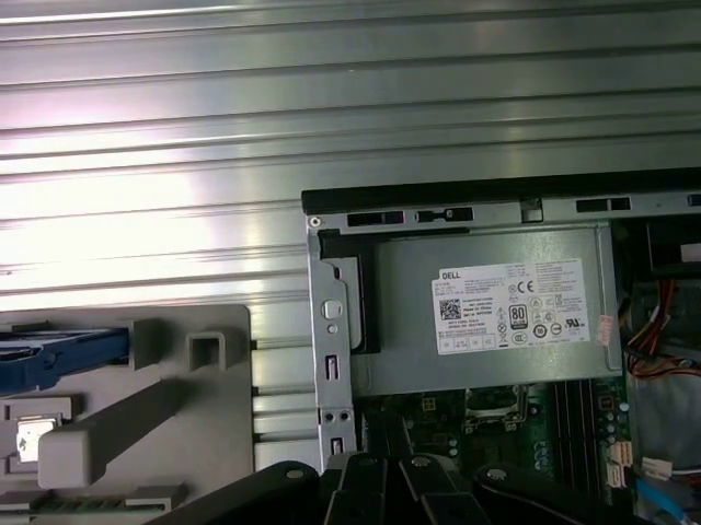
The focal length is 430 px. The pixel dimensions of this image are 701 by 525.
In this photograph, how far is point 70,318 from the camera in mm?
367

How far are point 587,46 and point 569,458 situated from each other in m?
0.362

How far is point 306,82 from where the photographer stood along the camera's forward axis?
0.383 metres

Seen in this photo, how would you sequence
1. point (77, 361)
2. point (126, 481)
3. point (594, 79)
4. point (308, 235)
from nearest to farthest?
point (308, 235) < point (77, 361) < point (126, 481) < point (594, 79)

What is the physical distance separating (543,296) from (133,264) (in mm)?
327

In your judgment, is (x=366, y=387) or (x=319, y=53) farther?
(x=319, y=53)

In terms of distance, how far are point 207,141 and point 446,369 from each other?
28.8 cm

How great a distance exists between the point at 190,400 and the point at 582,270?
313 mm

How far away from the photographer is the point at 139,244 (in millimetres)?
375

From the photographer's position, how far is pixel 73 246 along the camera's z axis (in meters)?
0.374

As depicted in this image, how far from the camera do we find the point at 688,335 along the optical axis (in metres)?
0.359

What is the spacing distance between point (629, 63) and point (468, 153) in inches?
6.74

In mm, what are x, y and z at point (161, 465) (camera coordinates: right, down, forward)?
(-159, 166, 361)

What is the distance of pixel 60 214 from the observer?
0.375 metres

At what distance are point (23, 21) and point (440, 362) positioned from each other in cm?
45.8

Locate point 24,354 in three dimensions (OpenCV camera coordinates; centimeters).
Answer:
(-17.6, 4.7, 23.1)

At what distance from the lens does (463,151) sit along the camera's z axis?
38.3 centimetres

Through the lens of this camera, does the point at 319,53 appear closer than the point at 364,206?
No

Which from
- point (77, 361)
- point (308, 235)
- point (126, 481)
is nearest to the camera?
point (308, 235)

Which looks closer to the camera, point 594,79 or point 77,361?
point 77,361

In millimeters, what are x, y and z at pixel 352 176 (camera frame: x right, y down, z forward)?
(2, -80, 380)

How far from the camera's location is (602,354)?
0.712 feet

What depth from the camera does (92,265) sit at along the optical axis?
373 mm
